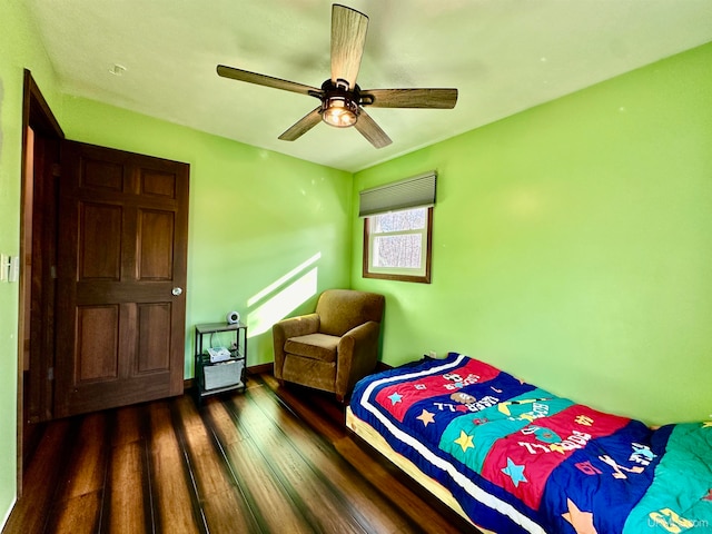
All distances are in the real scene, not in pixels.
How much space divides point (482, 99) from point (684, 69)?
1.04 m

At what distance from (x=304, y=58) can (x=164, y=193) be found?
65.5 inches

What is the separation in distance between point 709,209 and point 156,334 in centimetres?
379

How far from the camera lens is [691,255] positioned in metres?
1.60

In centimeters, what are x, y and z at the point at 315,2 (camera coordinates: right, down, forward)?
(-19, -125, 142)

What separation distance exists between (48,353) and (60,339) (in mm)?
111

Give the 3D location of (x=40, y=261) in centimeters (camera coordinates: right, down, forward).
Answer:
(-226, -4, 214)

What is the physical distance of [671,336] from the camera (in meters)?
1.66

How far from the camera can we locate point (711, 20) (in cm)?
142

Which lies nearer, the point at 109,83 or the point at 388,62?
the point at 388,62

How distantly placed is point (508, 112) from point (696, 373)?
201 cm

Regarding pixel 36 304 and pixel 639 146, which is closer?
pixel 639 146

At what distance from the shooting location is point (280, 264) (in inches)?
134

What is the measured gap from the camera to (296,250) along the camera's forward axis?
351 cm

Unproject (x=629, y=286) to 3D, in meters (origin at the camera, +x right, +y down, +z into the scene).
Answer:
(1.65, 0.12, 1.81)

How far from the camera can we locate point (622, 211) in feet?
6.01

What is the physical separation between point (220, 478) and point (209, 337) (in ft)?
4.89

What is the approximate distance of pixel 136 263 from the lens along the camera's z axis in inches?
97.1

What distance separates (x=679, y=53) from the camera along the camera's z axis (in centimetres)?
164

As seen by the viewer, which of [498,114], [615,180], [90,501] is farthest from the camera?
[498,114]

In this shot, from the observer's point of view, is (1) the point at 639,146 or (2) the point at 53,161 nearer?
(1) the point at 639,146

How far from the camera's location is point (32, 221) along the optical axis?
2162 mm

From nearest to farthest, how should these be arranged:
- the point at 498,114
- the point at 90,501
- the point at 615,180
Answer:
1. the point at 90,501
2. the point at 615,180
3. the point at 498,114
